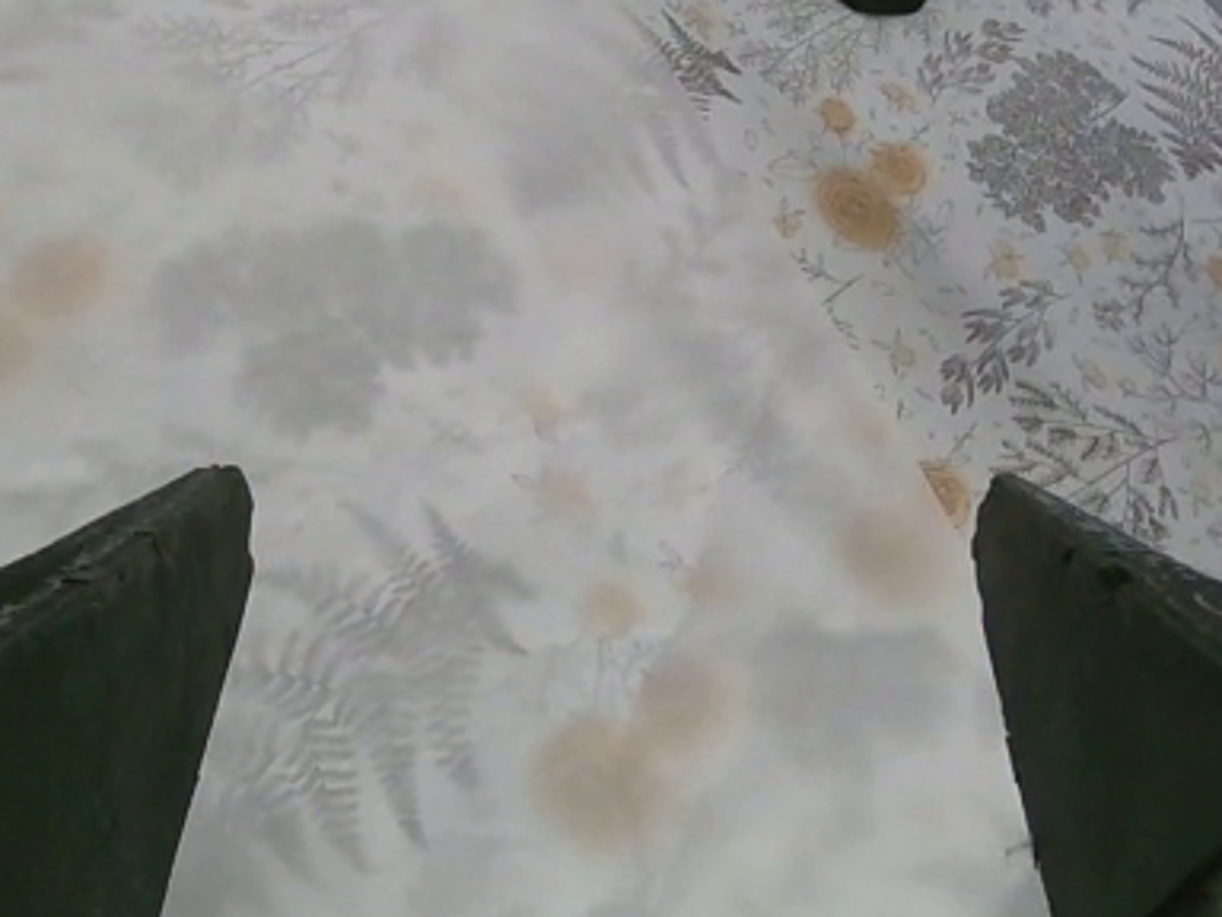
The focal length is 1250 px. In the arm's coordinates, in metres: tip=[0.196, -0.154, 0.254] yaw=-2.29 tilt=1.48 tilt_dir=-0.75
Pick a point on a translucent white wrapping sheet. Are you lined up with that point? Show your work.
Translucent white wrapping sheet: at (11, 214)
Going straight down, the gripper lands at: (313, 884)
Gap right in the picture ≈ -0.131 m
Gap up in the picture ≈ 0.199 m
Picture right, in the arm's axes = (cos(yaw), sin(yaw)) = (cos(-2.29), sin(-2.29)) = (-0.659, -0.752)
Picture up, in the arm's axes = (-sin(yaw), cos(yaw)) = (0.752, -0.659)
Move = gap right × picture right + gap up × picture up = -0.131 × (-0.659, -0.752) + 0.199 × (0.752, -0.659) = (0.236, -0.033) m
Goal = tip + move = (0.196, -0.154) + (0.236, -0.033) = (0.432, -0.187) m
Length of the move = √(0.236² + (-0.033)²) = 0.238 m
Lined up (within 0.02 m)? 0.238 ≥ 0.02, so no
